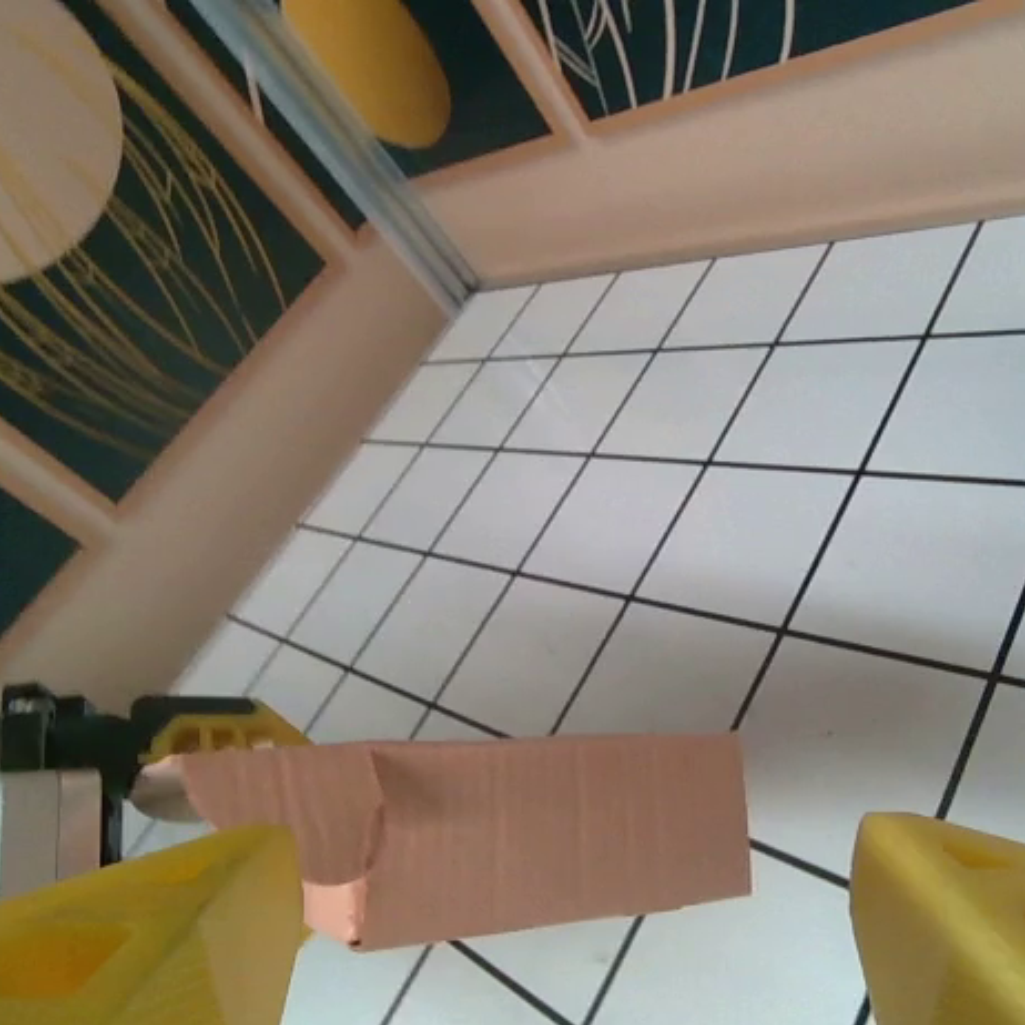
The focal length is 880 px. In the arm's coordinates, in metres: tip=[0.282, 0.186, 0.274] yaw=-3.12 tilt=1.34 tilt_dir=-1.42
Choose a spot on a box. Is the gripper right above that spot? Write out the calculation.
Box: pixel (531, 833)
Where the gripper would land: below the image
Gap right in the image ~ -0.052 m
Gap up in the image ~ 0.055 m
Image right, in the arm's axes = (cos(yaw), sin(yaw)) = (cos(-3.12), sin(-3.12)) = (-1.000, -0.022)
Image up, in the arm's axes = (-sin(yaw), cos(yaw)) = (0.022, -1.000)
Move = gap right * image right + gap up * image up = -0.052 * (-1.000, -0.022) + 0.055 * (0.022, -1.000) = (0.053, -0.054) m
New position = tip + move = (0.282, 0.186) + (0.053, -0.054) = (0.335, 0.132) m
Length of the move = sqrt(0.053**2 + (-0.054)**2) = 0.076 m
Lined up (within 0.02 m)? 0.076 >= 0.02, so no
